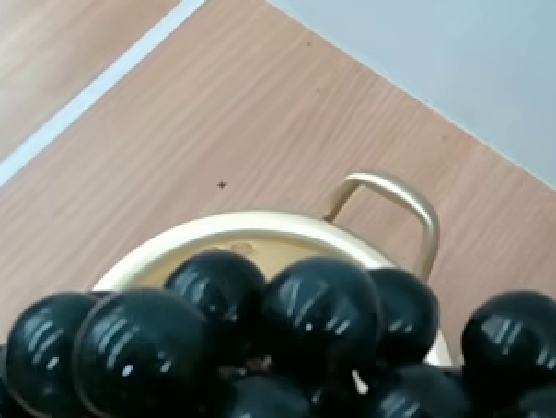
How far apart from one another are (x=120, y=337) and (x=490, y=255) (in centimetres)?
31.3

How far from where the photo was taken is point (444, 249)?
388 millimetres

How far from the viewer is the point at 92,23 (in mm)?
477

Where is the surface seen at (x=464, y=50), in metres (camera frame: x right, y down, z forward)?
(0.097, -0.082, 0.371)

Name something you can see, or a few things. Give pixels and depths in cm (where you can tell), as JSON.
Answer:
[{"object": "pot", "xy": [258, 232], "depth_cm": 32.1}, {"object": "grapes", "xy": [317, 400]}]

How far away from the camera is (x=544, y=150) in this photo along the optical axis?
1.253 ft

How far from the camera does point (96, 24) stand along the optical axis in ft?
1.560

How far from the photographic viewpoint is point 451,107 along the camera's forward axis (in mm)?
416

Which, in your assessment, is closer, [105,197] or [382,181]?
[382,181]

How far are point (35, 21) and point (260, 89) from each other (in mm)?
158

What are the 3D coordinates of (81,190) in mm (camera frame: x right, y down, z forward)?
(-112, -10, 420)

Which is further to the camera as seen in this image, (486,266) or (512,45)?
(486,266)

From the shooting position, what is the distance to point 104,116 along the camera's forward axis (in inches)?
17.40

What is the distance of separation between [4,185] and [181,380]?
35.2cm

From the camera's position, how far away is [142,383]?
0.103 m

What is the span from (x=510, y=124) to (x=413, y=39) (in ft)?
0.232

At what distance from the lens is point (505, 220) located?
0.394 metres

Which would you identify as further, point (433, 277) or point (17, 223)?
point (17, 223)
